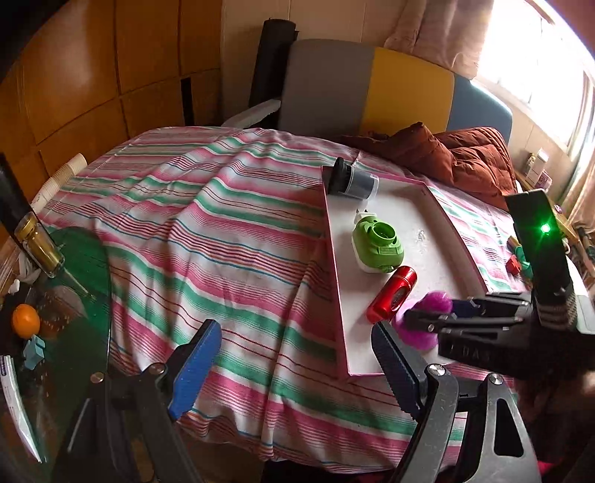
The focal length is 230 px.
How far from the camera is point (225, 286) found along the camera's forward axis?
0.224 metres

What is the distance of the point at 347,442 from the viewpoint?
0.135m

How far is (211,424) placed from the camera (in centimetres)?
14.2

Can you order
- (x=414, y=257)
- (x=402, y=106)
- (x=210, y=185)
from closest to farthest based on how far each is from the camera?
(x=414, y=257) → (x=210, y=185) → (x=402, y=106)

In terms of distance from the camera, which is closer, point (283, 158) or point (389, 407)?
point (389, 407)

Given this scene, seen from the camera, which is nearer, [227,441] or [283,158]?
[227,441]

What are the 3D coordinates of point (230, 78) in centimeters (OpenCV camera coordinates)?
(-40.0, -111.4, 103.1)

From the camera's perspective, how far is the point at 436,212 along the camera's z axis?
1.001 feet

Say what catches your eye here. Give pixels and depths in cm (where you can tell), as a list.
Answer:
- pink-rimmed white tray (417, 208): 33.4 cm
- brown quilted jacket (469, 160): 44.5 cm
- glass side table (74, 297)
- bottle (37, 245)
- black-and-grey cylinder (353, 182): 29.8 cm
- orange (25, 320)

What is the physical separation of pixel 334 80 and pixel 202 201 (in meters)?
0.887

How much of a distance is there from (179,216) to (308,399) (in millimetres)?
257

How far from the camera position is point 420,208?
13.14 inches

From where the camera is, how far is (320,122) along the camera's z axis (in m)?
0.898

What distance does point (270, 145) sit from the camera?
0.443 meters

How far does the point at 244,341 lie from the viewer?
18.3 centimetres

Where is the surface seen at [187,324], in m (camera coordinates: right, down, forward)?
(-0.099, 0.059, 0.188)

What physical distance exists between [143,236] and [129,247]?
37 mm

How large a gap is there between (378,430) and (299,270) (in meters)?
0.177
